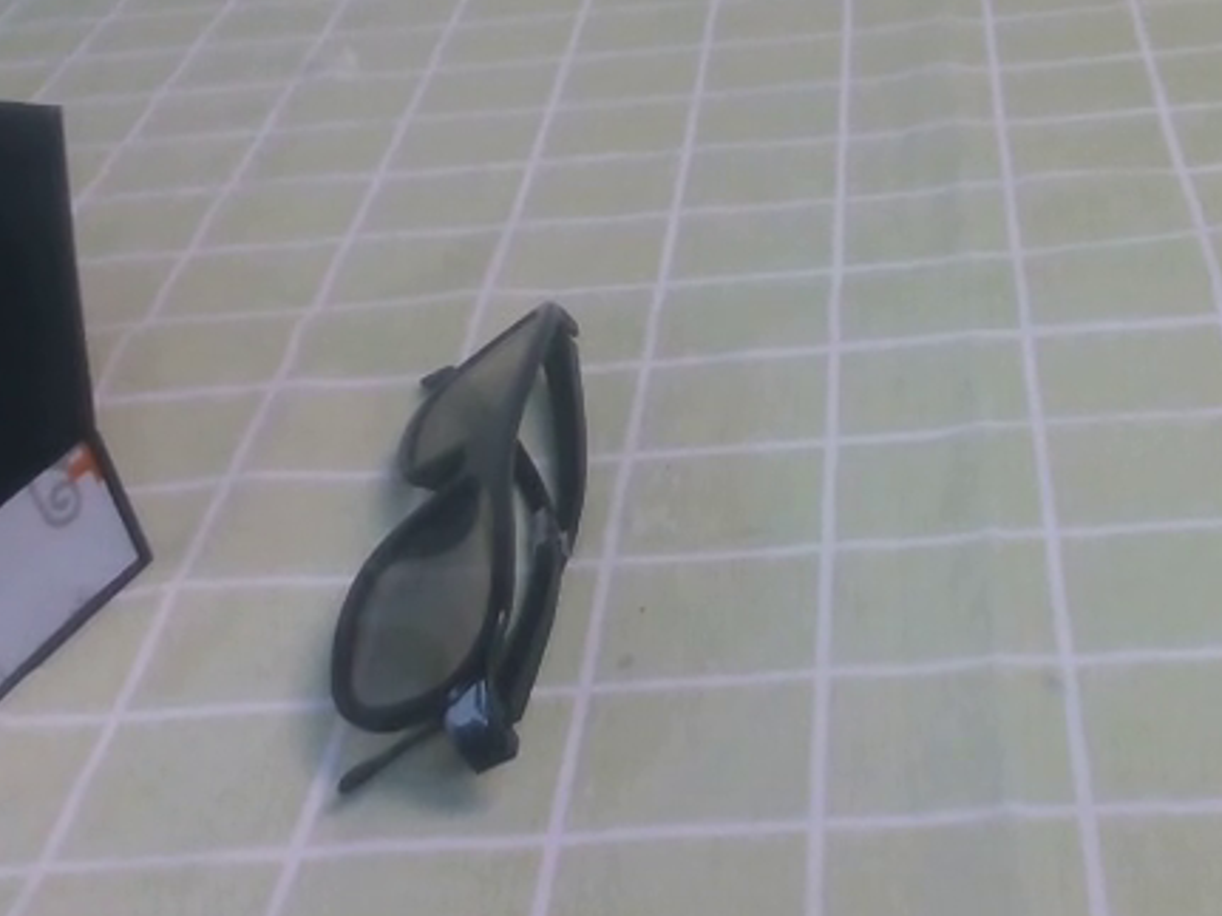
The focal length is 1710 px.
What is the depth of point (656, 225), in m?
0.497
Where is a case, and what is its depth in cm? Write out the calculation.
Position in the image: (4, 489)
Edge pixels: (41, 106), (41, 662)
Span in pixels = 662 − 106 = 556 px
Real span ≈ 11.6 cm
Distance = focal length × real span ÷ span in pixels = 1710 × 11.6 ÷ 556 = 35.7 cm
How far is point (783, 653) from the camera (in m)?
0.356
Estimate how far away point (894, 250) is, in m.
0.474
